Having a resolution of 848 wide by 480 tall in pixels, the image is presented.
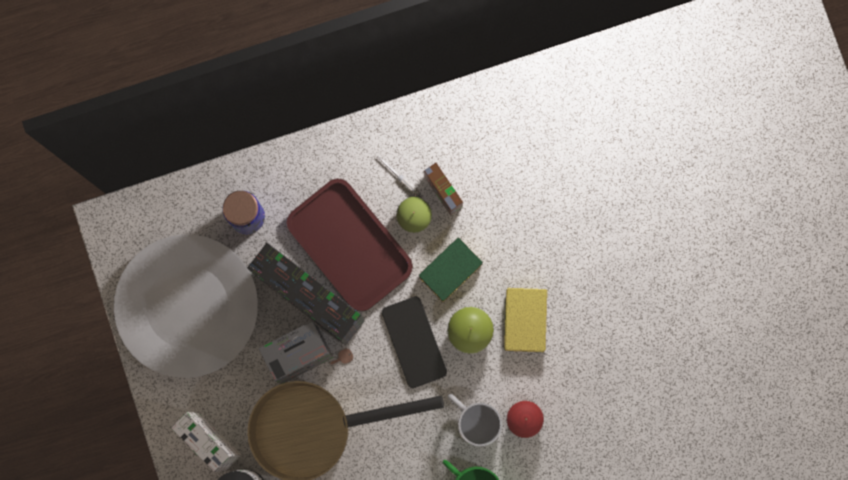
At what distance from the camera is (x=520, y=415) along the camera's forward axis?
306.0 cm

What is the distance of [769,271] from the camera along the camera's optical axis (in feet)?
10.322

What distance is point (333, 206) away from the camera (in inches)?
124.21

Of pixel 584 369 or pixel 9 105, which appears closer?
pixel 584 369

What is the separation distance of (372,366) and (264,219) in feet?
1.053

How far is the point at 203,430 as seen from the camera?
9.601 feet

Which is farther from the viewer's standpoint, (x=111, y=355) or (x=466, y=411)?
(x=111, y=355)

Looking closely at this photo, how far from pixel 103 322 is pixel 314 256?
3.302 ft

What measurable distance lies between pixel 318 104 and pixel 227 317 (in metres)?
0.600

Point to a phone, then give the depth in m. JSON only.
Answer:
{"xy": [414, 342], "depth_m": 3.124}

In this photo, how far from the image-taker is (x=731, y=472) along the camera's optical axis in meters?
3.108

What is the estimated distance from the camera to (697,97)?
3.180 m

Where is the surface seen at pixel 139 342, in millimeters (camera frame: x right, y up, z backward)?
(-497, -179, -3117)

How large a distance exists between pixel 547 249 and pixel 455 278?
175mm

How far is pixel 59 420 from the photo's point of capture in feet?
12.968

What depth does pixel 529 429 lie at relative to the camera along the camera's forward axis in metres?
3.060

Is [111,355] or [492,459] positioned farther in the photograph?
[111,355]

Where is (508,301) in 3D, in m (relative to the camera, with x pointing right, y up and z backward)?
(0.147, -0.107, -3.110)
